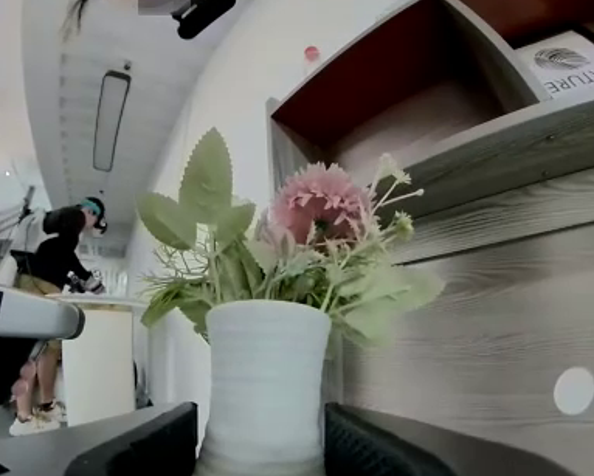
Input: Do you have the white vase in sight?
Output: yep
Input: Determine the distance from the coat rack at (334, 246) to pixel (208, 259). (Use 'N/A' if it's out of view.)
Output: N/A
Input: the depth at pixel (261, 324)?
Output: 7.5 cm
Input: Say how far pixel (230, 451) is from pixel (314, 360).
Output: 4.6 cm
